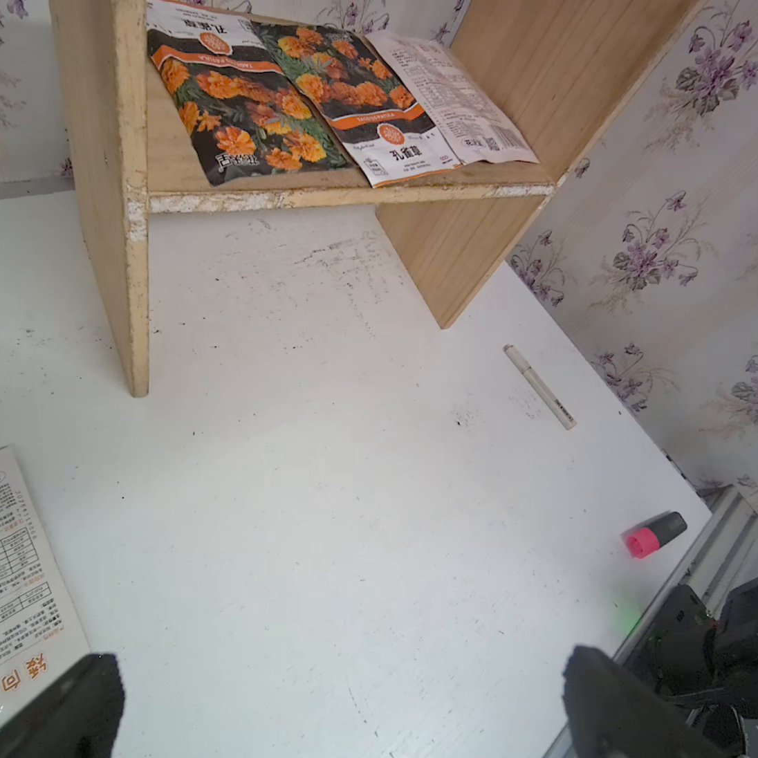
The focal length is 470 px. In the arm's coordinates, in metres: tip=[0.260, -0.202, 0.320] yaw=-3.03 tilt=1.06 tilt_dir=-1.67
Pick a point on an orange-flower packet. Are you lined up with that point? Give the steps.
Orange-flower packet: at (258, 133)
Going straight down, the gripper lands at: (199, 705)
Error right in the image ~ -0.031 m, ignoring height (the point only appears right of the landing spot because of the viewpoint)
Error up in the image ~ 0.303 m
Image right, in the arm's axes = (cos(yaw), sin(yaw)) = (cos(-3.03), sin(-3.03)) = (-0.994, -0.111)
Image up, in the arm's axes = (-sin(yaw), cos(yaw)) = (0.111, -0.994)
Move = error right * image right + error up * image up = -0.031 * (-0.994, -0.111) + 0.303 * (0.111, -0.994) = (0.064, -0.298) m
Goal = tip + move = (0.260, -0.202) + (0.064, -0.298) = (0.324, -0.500) m
Distance to move = sqrt(0.064**2 + (-0.298)**2) = 0.305 m
Lined up (within 0.02 m)? 0.305 >= 0.02, so no
